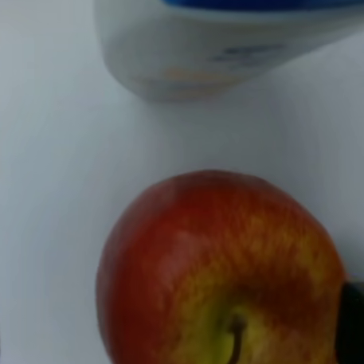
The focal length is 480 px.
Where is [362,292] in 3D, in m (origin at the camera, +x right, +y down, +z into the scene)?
(0.041, 0.025, 0.112)

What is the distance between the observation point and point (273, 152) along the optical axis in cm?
20.1

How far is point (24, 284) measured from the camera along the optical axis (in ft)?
0.621

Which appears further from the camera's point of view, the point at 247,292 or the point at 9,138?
the point at 9,138

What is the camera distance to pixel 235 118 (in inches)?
7.76

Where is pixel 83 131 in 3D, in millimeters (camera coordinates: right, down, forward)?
(-39, -20, 187)

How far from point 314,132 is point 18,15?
126mm

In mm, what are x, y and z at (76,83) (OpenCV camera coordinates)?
(-41, -38, 185)

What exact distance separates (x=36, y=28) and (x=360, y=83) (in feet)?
0.433

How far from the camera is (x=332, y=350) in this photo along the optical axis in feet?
0.459

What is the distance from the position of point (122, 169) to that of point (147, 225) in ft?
0.206

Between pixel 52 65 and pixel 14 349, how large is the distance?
11.4cm

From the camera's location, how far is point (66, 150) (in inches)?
7.35

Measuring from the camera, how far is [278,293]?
132mm

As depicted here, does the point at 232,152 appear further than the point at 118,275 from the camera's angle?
Yes

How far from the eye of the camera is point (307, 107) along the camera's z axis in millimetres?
202

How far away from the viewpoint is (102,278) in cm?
14.6

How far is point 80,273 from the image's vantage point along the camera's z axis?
0.192 meters

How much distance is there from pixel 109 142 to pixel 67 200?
0.093 ft

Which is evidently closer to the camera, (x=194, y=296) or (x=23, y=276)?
(x=194, y=296)
